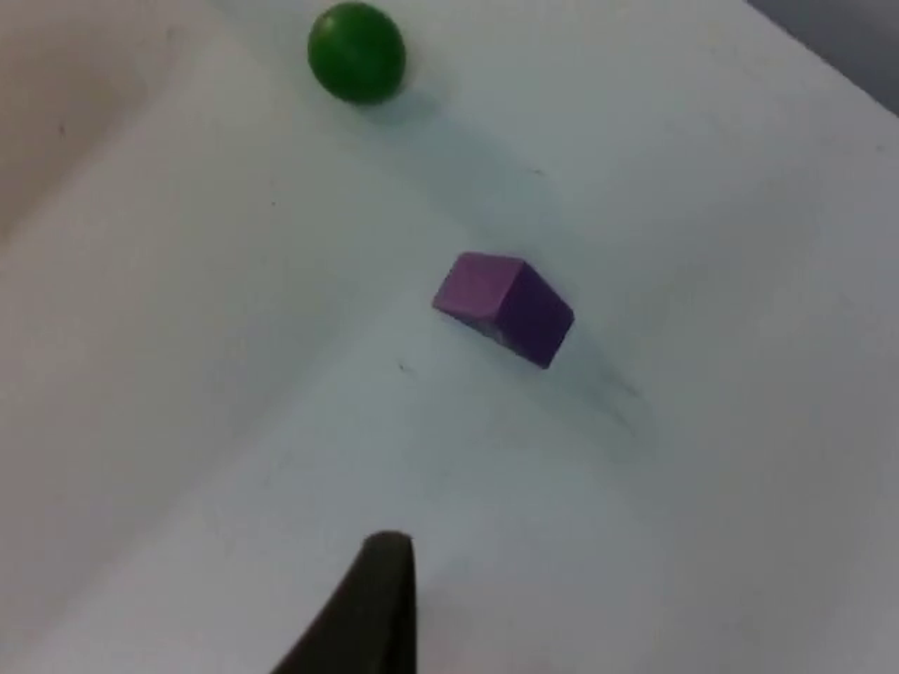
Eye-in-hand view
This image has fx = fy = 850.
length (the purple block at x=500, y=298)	0.06 metres
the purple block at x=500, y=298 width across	0.04 metres
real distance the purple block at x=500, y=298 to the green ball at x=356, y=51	0.13 metres
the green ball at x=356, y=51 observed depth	0.38 metres
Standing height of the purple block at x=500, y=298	0.03 metres
